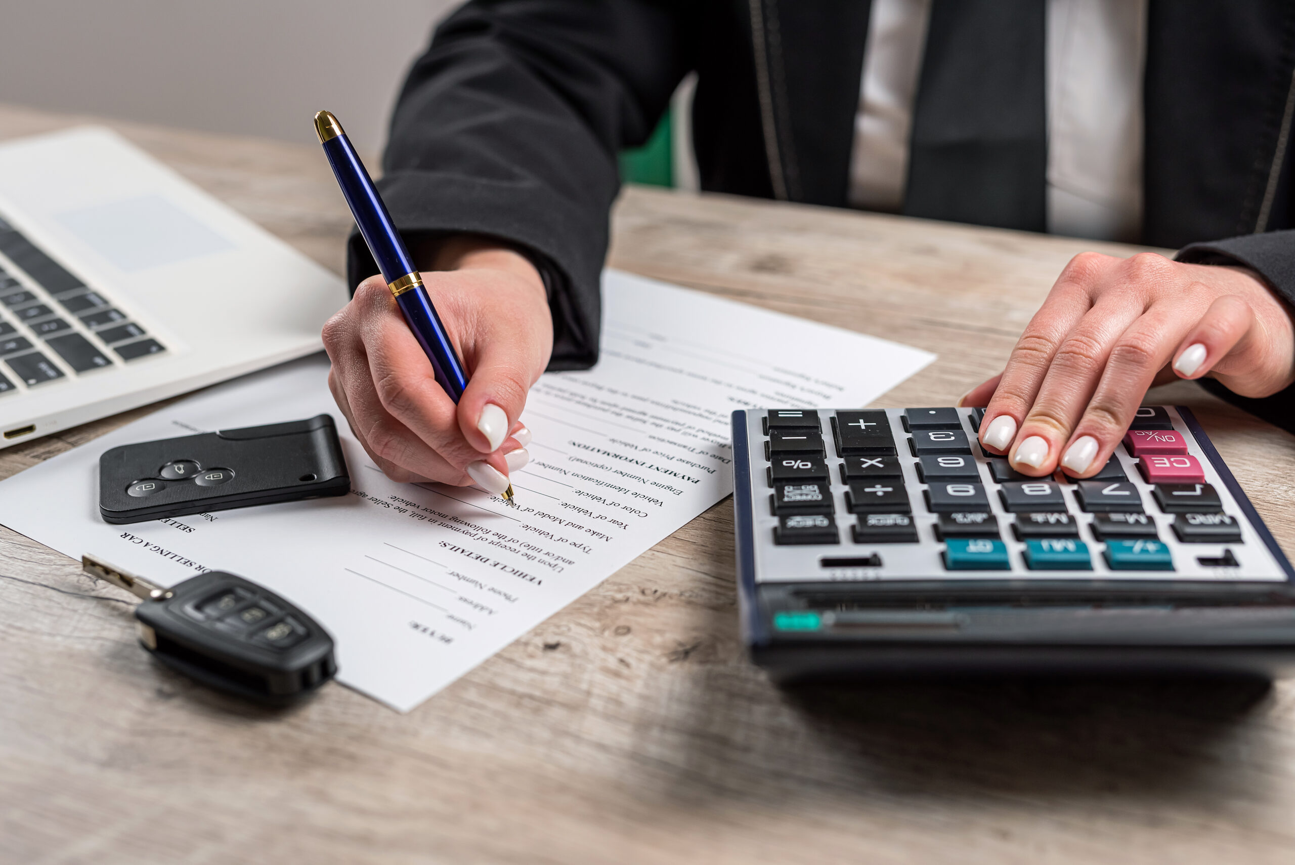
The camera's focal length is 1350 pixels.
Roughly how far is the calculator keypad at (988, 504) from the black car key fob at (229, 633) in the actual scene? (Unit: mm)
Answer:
Straight line: 215 millimetres.
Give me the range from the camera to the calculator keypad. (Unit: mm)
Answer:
Maybe 390 millimetres.
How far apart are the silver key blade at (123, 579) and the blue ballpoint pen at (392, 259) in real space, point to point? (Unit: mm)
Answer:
The distance is about 129 millimetres.
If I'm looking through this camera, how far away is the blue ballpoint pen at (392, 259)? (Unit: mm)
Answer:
I'd say 437 millimetres.
